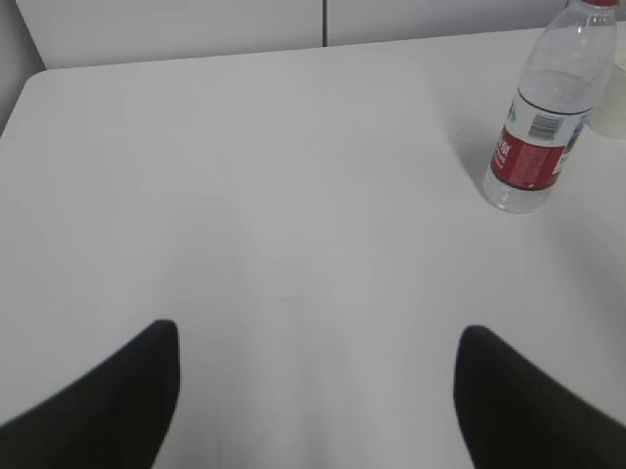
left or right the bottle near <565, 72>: right
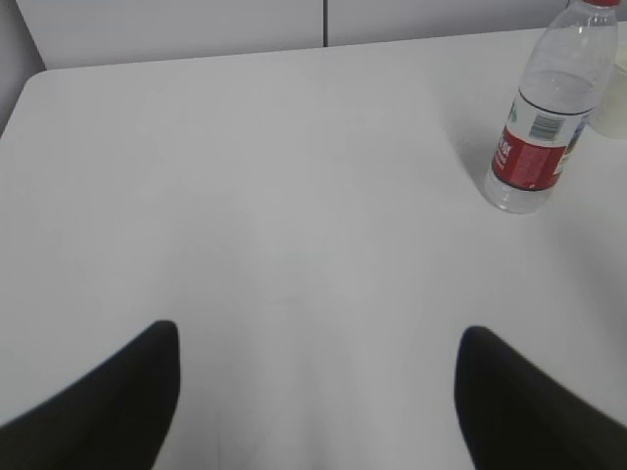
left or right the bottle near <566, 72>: right
